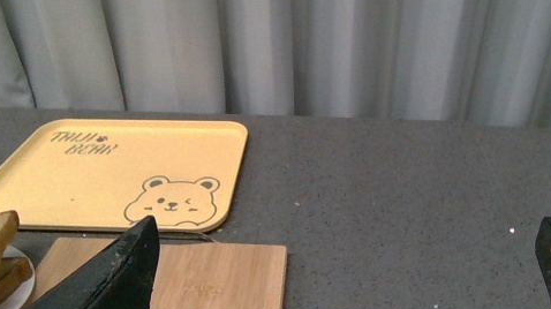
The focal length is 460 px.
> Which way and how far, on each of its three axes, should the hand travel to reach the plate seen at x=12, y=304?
Travel 259 mm to the left, 263 mm down and 187 mm forward.
